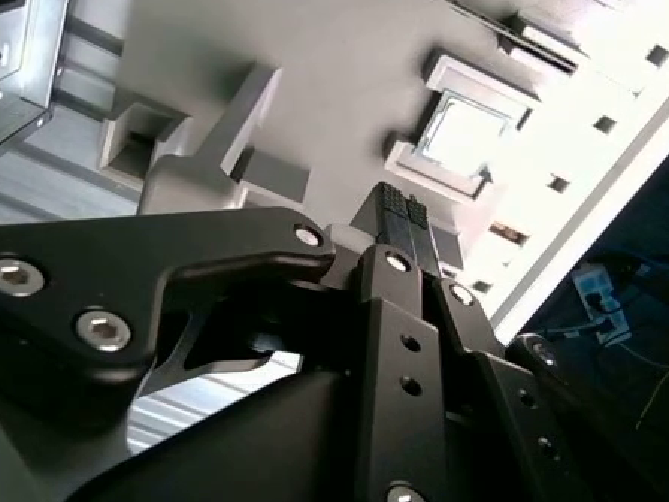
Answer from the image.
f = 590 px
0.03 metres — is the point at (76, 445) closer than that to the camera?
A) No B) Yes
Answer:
A
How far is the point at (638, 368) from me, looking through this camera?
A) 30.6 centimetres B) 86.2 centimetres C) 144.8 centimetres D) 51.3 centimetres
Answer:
C
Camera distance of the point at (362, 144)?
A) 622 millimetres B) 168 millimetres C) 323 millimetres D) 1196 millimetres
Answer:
C
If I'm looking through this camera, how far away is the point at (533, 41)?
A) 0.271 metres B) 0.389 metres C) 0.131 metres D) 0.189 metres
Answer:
A
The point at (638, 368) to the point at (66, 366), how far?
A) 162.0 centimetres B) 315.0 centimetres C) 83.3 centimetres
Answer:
A
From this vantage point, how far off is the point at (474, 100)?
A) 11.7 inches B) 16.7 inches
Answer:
A
